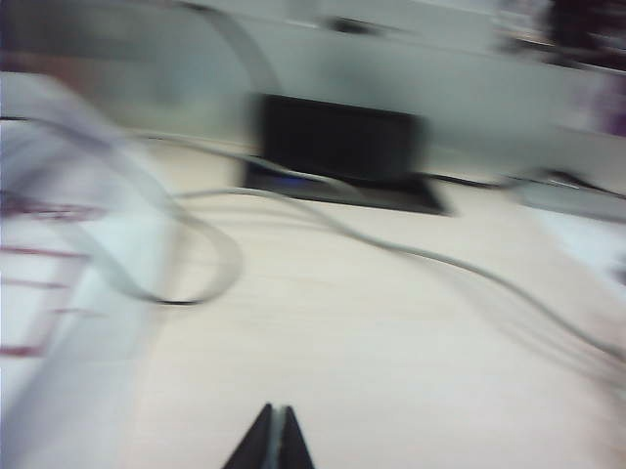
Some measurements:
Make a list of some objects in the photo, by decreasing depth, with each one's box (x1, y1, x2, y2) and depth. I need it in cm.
1. black laptop: [244, 95, 445, 214], 60.2 cm
2. gray cable: [0, 116, 243, 306], 39.4 cm

